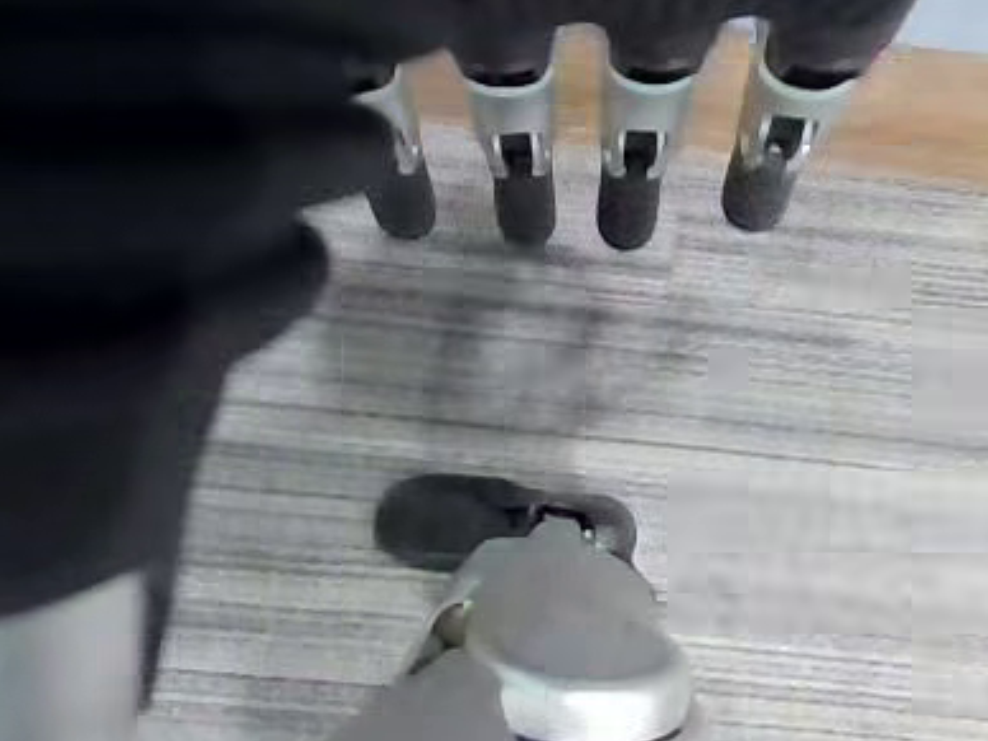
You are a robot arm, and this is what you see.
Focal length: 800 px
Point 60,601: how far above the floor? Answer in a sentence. Its height is 524 millimeters.
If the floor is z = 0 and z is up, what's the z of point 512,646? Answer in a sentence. It's 330 millimeters up.
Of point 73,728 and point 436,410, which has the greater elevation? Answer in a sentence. Point 73,728 is higher.
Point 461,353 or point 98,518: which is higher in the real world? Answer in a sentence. Point 98,518 is higher.
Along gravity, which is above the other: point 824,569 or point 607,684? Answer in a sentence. It's point 607,684.
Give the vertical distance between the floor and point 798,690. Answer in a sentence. Its height is 0 millimeters.
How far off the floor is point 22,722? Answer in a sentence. Its height is 521 millimeters.
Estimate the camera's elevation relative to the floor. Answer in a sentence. The camera is at 593 millimeters.
